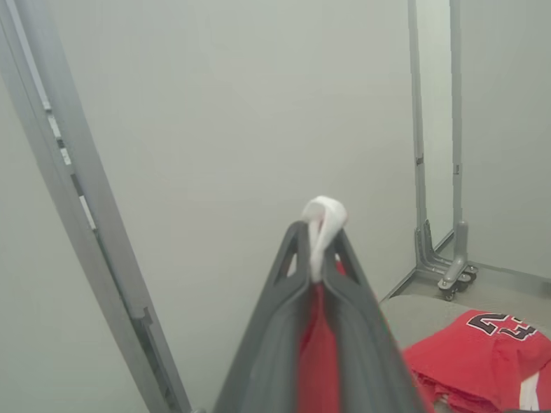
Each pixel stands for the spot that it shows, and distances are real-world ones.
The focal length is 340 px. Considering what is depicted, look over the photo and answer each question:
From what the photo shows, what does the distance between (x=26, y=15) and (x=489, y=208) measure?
119.0cm

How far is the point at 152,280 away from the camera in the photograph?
61.0cm

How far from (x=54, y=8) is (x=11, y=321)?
0.406 m

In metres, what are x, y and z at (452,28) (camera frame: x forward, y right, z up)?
(0.907, 0.511, 0.517)

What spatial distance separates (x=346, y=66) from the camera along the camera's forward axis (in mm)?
836

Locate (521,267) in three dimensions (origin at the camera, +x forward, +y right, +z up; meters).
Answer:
(1.039, 0.797, -0.205)

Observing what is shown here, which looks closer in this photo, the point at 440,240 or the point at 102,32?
the point at 102,32

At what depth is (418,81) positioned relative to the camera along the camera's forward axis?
1048 mm

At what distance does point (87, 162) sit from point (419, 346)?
1.838ft

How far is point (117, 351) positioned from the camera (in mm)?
583

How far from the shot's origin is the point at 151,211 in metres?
0.591

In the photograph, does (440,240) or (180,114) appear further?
(440,240)

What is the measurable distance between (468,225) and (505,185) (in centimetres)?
19.2

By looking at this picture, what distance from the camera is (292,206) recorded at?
2.576ft

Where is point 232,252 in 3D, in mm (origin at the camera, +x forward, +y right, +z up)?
(704, -82, -90)

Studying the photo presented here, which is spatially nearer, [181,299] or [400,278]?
[181,299]

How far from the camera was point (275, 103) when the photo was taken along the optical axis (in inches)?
28.17

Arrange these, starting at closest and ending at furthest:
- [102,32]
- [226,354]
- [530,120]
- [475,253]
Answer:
[102,32] → [226,354] → [530,120] → [475,253]

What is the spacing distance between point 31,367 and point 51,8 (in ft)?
1.546

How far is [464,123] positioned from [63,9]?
3.330 ft

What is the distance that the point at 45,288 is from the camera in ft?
1.644

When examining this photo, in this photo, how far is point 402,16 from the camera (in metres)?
0.963

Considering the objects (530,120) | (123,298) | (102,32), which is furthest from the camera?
(530,120)
